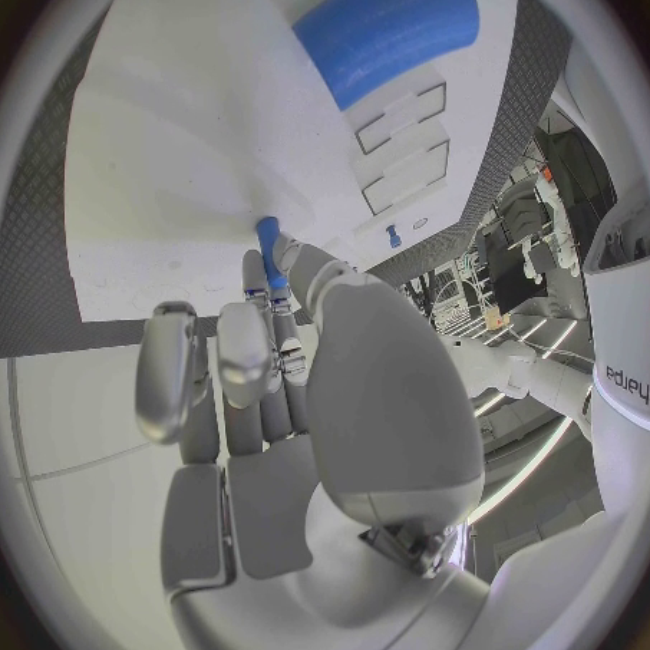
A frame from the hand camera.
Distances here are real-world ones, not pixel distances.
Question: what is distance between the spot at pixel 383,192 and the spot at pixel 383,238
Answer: Approximately 3.8 inches.

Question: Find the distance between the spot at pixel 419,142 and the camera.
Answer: Approximately 4.0 inches.

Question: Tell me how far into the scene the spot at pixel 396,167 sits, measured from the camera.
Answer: Approximately 4.7 inches.

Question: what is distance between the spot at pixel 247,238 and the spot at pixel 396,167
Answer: Approximately 5.1 inches.

